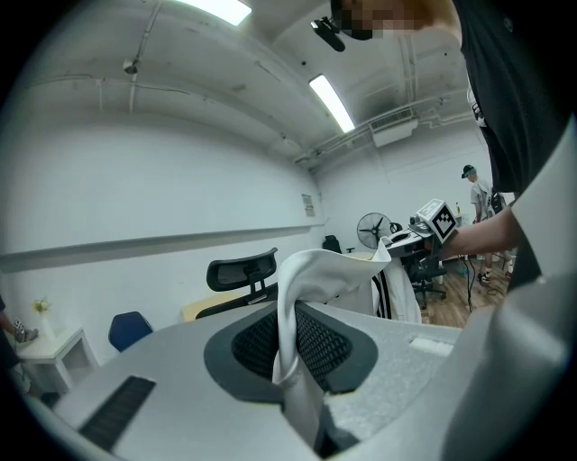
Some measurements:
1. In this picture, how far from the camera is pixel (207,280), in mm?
515 mm
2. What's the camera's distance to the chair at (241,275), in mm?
547 mm
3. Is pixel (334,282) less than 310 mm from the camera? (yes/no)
yes
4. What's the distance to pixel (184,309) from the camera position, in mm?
1106 mm
